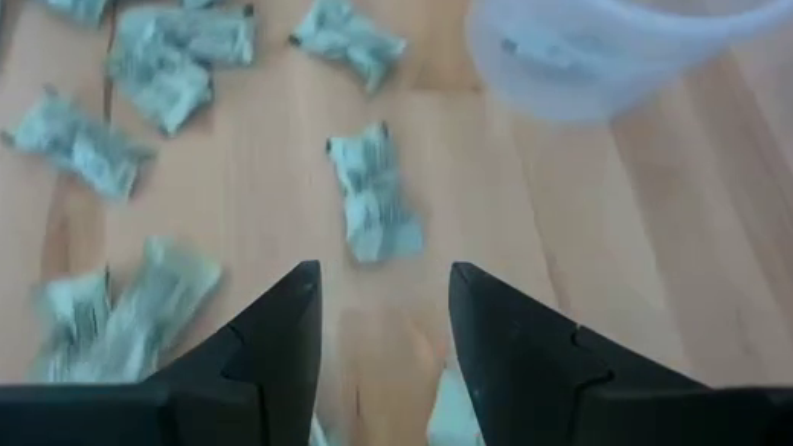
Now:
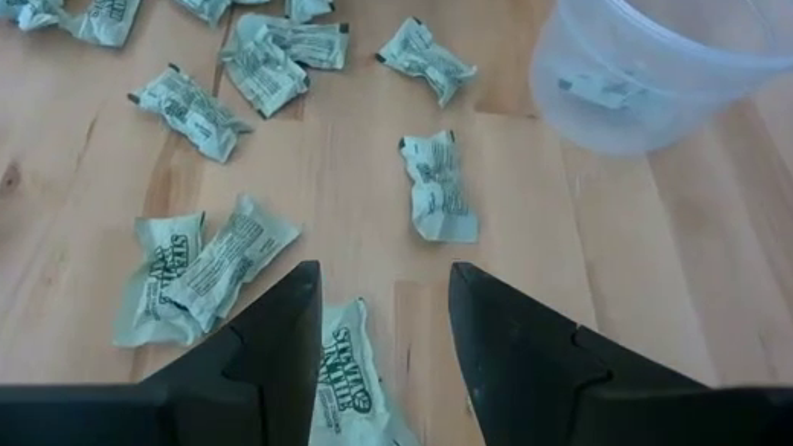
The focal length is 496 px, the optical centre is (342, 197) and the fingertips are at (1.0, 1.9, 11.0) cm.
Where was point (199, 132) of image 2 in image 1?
[90, 167]
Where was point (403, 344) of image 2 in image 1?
[350, 384]
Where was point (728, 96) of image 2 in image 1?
[690, 62]
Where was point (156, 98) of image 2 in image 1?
[34, 135]
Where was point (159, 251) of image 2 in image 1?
[62, 322]
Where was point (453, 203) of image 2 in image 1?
[392, 212]
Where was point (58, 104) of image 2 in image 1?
out of view
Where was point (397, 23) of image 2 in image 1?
out of view
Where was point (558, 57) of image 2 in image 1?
[499, 16]
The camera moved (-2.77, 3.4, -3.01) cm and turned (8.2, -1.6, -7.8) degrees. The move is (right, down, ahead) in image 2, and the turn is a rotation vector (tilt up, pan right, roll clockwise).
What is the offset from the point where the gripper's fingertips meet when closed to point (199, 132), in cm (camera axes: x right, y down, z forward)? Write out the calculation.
In image 1: (90, 167)
Lens distortion: small
Corrected for the turn = (90, 167) rotated by (-8.2, 1.6, 7.8) degrees = (109, 205)
Shift in x = 109 - 199 = -90 px
Pixels from centre = 109 - 342 = -233 px
Depth = (focal length × move right - pixels from centre × move ahead) / shift = (496 × (-2.77) - (-233) × (-3.01)) / (-90) = (-1373.92 - 701.33) / (-90) = -2075.25 / (-90) = 23.1 cm
Right of the camera = (x - centre x) × depth / focal length = (199 - 342) × 23.1 / 496 = -6.7 cm
Down from the camera = (y - centre y) × depth / focal length = (132 - 197) × 23.1 / 496 = -3.0 cm
Offset = (right, down, depth) - fingertips = (-6.7, -3.0, 23.1) - (1.0, 1.9, 11.0) = (-7.7, -4.9, 12.1) cm
Would the fingertips close on that exact spot? no
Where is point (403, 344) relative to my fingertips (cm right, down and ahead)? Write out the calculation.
In image 1: (350, 384)
Lens distortion: small
Corrected for the turn = (350, 384) rotated by (-8.2, 1.6, 7.8) degrees = (333, 470)
Shift in y = 470 - 344 = 126 px
Pixels from centre = 470 - 197 = 273 px
Depth = (focal length × move down - pixels from centre × move ahead) / shift = (496 × 3.4 - 273 × (-3.01)) / 126 = (1686.4 - (-821.73)) / 126 = 2508.13 / 126 = 19.9 cm
Right of the camera = (x - centre x) × depth / focal length = (403 - 342) × 19.9 / 496 = 2.4 cm
Down from the camera = (y - centre y) × depth / focal length = (344 - 197) × 19.9 / 496 = 5.9 cm
Offset = (right, down, depth) - fingertips = (2.4, 5.9, 19.9) - (1.0, 1.9, 11.0) = (1.4, 4.0, 8.9) cm
Would the fingertips close on that exact spot? no
